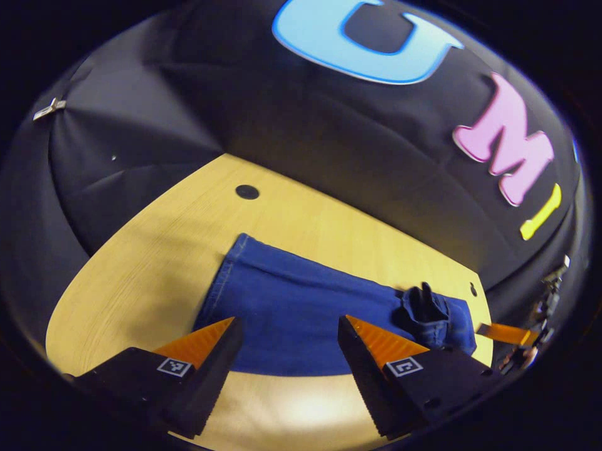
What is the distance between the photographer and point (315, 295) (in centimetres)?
29.3

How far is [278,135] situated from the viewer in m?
0.39

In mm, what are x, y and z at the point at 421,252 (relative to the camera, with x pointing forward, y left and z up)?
(509, -353, -86)

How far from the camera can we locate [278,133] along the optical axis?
39.0 cm

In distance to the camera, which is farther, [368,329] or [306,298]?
[306,298]

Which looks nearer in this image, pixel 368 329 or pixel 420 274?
pixel 368 329

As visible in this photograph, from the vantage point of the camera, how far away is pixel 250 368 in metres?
0.18

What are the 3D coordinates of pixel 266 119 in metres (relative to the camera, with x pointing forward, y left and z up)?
(0.368, 0.069, 0.256)

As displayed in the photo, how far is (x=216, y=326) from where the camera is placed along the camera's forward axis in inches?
4.84

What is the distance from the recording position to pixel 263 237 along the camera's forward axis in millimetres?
350

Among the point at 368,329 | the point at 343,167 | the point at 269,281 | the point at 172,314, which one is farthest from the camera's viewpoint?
the point at 343,167

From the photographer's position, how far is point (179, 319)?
191 mm

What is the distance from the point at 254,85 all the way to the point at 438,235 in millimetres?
638

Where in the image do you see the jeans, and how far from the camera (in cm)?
[292, 306], 26.7 cm

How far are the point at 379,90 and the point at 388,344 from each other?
41.8 centimetres

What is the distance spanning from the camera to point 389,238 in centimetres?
49.3

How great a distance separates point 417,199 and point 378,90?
298 millimetres

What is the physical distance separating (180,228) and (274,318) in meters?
0.22
